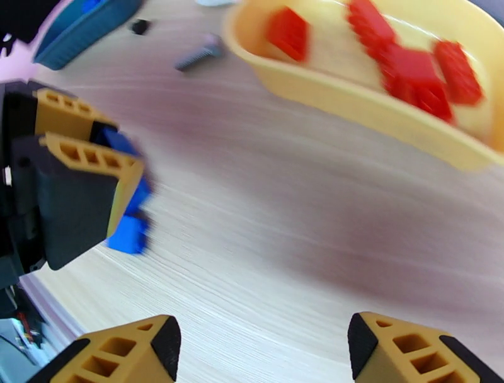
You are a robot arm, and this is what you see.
Prompt: When the red lego at (464,89) is pulled away from the silver screw at (212,48), which side of the red lego at (464,89) goes first, right or left?
A) right B) left
Response: A

Prompt: Is the part of the shallow yellow plastic tray at (338,80) lost if only the right half of the frame is kept?
A) no B) yes
Response: A

